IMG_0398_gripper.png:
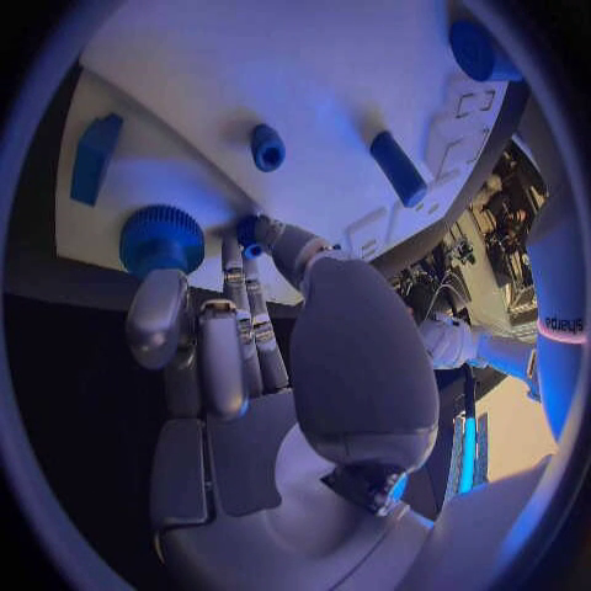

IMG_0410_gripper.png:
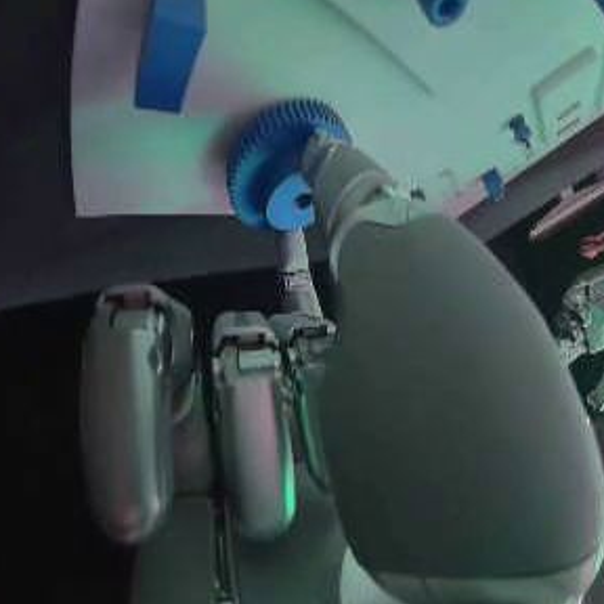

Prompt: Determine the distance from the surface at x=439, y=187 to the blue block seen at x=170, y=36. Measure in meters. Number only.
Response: 0.242

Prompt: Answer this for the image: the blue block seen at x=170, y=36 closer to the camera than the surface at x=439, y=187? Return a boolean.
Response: True

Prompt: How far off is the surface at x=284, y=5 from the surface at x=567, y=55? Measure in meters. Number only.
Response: 0.171

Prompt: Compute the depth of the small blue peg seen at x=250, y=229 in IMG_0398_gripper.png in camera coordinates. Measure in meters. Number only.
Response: 0.114

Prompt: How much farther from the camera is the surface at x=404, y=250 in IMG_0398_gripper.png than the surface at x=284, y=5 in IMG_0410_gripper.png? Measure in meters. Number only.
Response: 0.282

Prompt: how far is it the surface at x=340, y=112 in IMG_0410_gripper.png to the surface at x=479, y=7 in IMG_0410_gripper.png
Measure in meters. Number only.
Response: 0.071

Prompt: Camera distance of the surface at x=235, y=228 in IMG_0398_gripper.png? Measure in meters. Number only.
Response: 0.121

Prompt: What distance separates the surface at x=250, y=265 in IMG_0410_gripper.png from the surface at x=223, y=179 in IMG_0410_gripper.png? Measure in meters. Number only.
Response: 0.130

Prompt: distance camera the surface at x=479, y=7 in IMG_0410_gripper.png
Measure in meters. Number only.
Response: 0.065

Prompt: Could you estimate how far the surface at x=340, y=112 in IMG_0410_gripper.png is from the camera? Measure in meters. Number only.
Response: 0.120

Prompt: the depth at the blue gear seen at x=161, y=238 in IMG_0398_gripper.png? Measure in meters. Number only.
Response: 0.083

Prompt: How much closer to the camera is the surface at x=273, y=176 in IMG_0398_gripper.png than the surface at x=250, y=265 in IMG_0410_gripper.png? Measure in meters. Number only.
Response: 0.182

